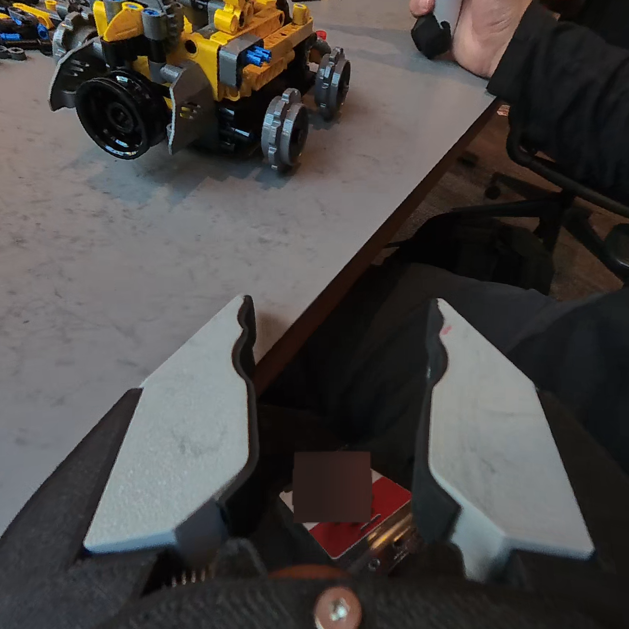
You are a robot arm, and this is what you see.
> Measure the grey table at (24, 273) to the spot at (443, 292), straight line.
1) 53 cm
2) 30 cm
2) 30 cm
> Measure the spot at (255, 472) to the spot at (50, 434), straight line.
1) 17 cm
2) 8 cm
2) 8 cm
> Measure the spot at (137, 248) to the spot at (38, 8), straight line.
1) 25 cm
2) 111 cm
3) 53 cm
1) 25 cm
> Measure the spot at (256, 323) to the spot at (588, 424), straight line.
1) 29 cm
2) 16 cm
3) 99 cm
4) 54 cm
2) 16 cm
> I want to know how far the spot at (588, 424) is from the camera.
1) 17 cm
2) 10 cm
1) 17 cm
